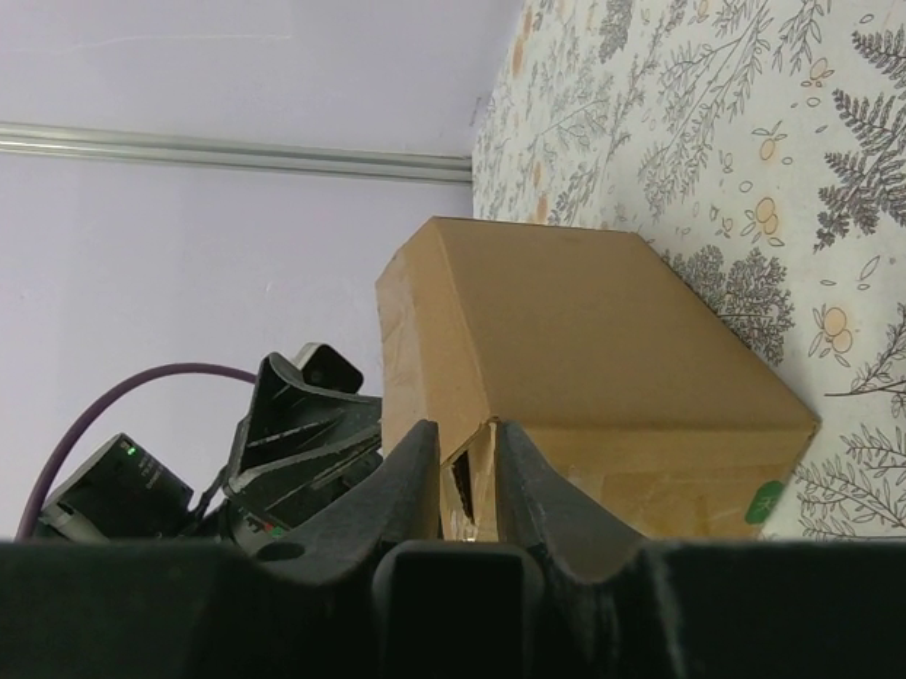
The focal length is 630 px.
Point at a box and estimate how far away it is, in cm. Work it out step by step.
Position in the image: (552, 334)
Edges: (383, 380), (772, 374)
Apparent span = √((772 − 383)² + (380 − 374)²) = 389 px
Physical span ≈ 15.6 cm
Depth = focal length × physical span / apparent span = 630 × 15.6 / 389 = 25.3 cm
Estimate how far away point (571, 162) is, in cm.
47.1
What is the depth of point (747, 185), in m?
0.26
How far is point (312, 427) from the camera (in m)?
0.30
